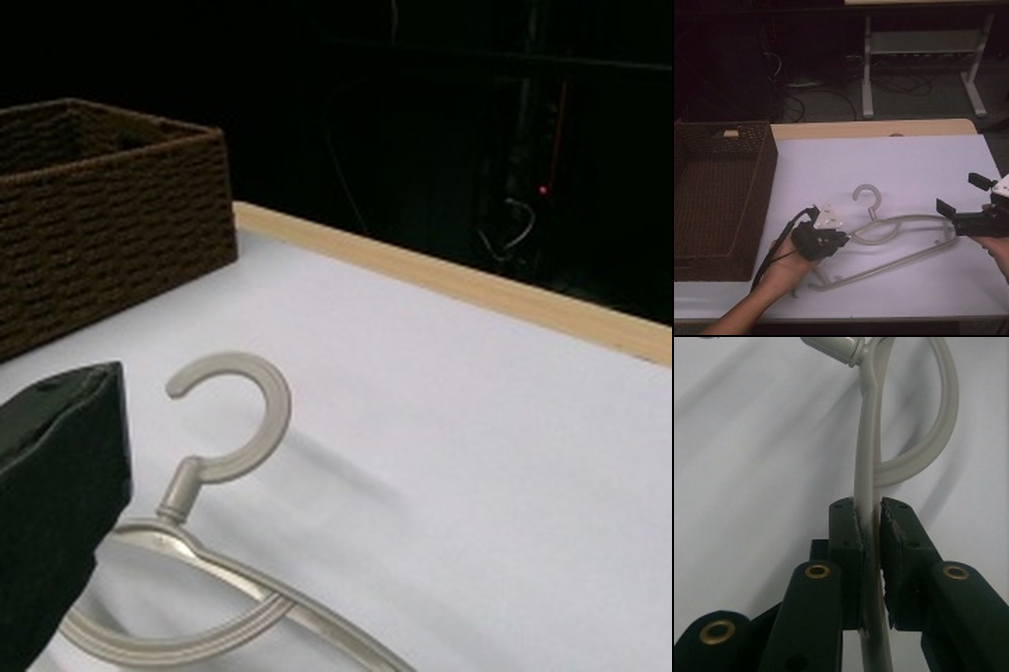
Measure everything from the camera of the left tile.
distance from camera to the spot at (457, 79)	141 cm.
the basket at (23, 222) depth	43 cm.
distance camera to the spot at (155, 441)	37 cm.
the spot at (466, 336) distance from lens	45 cm.
